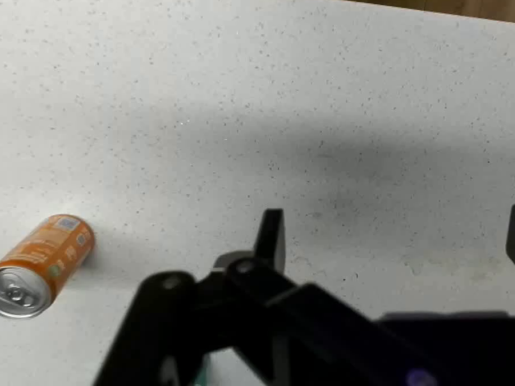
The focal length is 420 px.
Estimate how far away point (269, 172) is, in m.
0.459
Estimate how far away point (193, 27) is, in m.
0.399
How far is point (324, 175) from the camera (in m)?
0.468
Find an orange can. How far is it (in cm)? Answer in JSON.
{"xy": [39, 265], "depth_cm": 35.9}
